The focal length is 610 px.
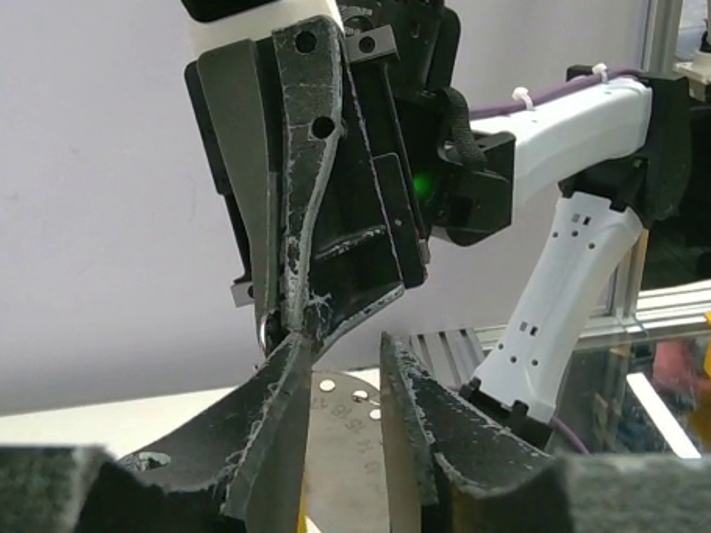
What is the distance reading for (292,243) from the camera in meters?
0.172

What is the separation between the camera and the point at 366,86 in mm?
230

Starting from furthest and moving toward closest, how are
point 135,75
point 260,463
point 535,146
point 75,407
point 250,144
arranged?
point 75,407
point 135,75
point 535,146
point 250,144
point 260,463

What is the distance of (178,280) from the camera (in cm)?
77.2

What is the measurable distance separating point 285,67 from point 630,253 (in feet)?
2.326

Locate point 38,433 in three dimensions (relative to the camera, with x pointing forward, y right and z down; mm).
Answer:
(760, -401, 211)

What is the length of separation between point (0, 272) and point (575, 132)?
68.8 cm

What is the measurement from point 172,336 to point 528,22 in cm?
58.0

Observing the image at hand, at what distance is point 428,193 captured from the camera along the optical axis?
0.318 metres

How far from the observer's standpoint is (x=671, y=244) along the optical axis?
7.514 feet

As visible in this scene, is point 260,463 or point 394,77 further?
point 394,77

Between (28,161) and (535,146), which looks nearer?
(535,146)

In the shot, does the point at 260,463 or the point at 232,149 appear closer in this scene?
the point at 260,463

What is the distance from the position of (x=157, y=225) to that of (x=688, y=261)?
201.5 centimetres

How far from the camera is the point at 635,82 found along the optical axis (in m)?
0.459

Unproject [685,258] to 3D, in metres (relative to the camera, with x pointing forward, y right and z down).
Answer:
(2.191, 1.177, -0.028)

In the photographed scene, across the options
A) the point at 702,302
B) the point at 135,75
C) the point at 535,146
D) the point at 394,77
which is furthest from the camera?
the point at 702,302

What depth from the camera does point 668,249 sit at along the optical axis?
2.258 meters

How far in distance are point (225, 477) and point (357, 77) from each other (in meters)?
0.190

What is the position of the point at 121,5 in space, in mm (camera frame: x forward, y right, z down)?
(609, -235, -262)

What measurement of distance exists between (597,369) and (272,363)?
2.368ft

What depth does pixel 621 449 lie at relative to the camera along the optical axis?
0.648 meters

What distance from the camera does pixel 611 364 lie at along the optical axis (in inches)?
30.15
